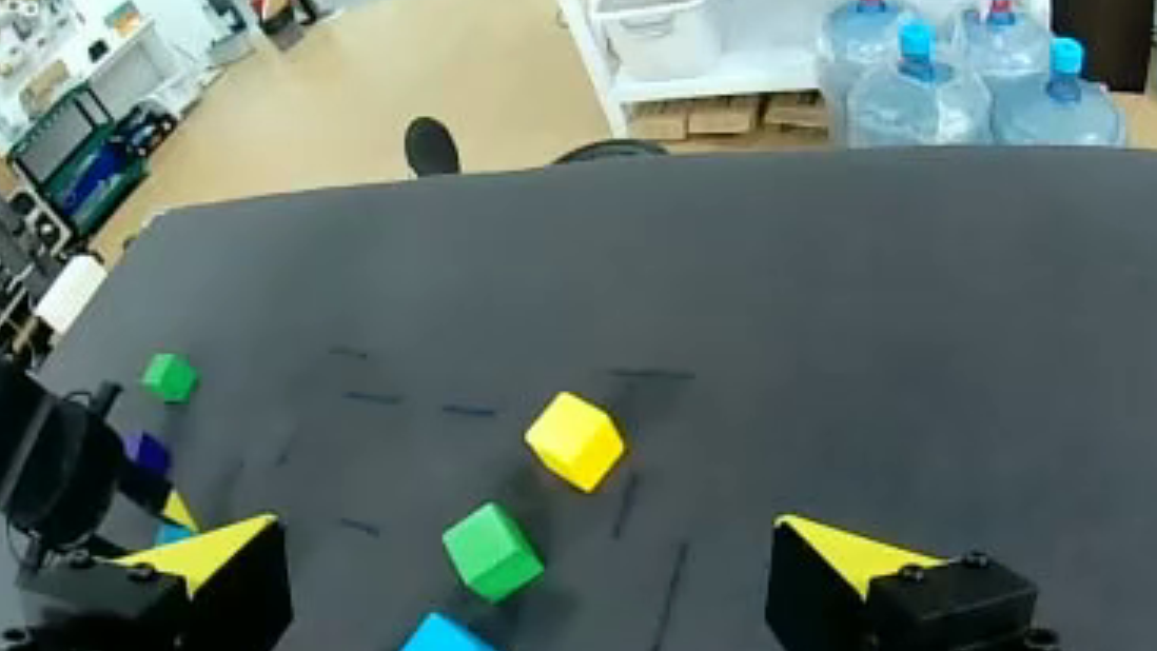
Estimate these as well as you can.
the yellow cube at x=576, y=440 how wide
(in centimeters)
Edge to edge, the yellow cube at x=576, y=440 spans 4.0 cm.
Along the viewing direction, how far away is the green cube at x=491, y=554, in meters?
The camera is separated from the green cube at x=491, y=554 by 0.275 m.
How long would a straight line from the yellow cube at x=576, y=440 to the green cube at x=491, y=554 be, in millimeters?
The yellow cube at x=576, y=440 and the green cube at x=491, y=554 are 64 mm apart.
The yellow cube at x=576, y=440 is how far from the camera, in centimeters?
The yellow cube at x=576, y=440 is at a depth of 29.8 cm.
